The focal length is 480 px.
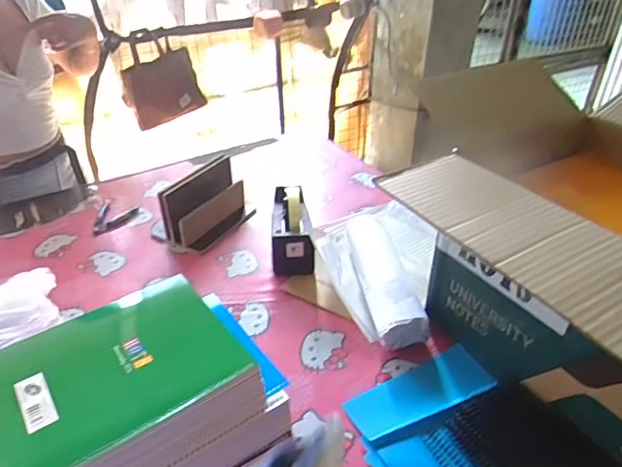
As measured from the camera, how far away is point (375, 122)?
2401mm

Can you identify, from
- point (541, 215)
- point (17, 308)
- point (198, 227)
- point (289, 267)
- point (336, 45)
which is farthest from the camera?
point (336, 45)

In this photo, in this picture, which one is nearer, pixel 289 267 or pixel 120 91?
pixel 289 267

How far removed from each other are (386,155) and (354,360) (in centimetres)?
175.3

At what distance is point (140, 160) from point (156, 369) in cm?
142.0

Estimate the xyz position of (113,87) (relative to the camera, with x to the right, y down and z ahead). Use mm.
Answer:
(-738, -545, 1760)

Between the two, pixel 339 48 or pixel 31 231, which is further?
pixel 339 48

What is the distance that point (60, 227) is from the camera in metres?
1.025

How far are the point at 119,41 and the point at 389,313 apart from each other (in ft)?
4.633

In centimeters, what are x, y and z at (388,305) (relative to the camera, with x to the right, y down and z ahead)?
(12.0, 11.2, 75.4)

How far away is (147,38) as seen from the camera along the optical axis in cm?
167.5

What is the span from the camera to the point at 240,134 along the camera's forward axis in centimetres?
197.8

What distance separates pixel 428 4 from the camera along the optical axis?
191.9 cm

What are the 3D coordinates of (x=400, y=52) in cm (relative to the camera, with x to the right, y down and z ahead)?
(39.3, -79.8, 212.5)

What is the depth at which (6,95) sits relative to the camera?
3.465 feet

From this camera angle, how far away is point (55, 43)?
111.4cm

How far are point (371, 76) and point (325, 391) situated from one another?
193.9 cm

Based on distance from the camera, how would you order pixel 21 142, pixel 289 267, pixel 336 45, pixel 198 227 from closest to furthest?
pixel 289 267
pixel 198 227
pixel 21 142
pixel 336 45

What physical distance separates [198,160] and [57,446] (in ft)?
2.759

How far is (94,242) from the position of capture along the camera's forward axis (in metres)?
0.978

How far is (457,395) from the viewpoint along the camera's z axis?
0.670 m

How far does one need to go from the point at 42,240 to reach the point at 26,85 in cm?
39.8
